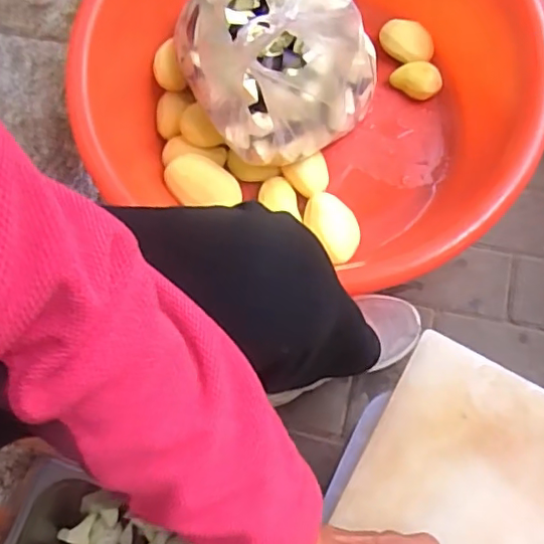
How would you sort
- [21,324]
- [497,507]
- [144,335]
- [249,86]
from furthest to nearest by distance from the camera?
[249,86] > [497,507] > [144,335] > [21,324]

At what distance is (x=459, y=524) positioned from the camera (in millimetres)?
477

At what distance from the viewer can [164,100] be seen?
0.848m

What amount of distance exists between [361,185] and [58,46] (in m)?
0.525

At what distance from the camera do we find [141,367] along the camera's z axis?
0.323 m

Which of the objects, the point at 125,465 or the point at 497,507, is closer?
the point at 125,465

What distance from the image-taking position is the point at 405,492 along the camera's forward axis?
489 mm

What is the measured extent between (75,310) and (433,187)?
2.214ft

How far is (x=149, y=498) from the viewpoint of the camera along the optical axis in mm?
354

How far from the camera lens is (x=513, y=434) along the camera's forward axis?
0.493 m

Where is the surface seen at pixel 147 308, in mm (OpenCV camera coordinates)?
(-67, 19, 329)

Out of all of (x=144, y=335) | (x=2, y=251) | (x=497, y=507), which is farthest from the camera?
(x=497, y=507)

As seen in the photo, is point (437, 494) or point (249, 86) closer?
point (437, 494)

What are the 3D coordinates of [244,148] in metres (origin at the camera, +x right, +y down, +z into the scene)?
(-0.035, -0.164, 0.780)

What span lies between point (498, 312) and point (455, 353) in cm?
33.8

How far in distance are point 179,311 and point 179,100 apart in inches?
21.69

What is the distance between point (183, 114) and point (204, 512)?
23.63 inches

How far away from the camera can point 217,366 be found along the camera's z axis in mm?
360

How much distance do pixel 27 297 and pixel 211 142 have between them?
59.3cm

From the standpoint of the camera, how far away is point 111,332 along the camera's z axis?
1.044ft

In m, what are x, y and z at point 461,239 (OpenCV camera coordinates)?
(0.210, -0.036, 0.653)

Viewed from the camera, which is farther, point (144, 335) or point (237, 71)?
point (237, 71)

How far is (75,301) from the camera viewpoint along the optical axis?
0.288 m
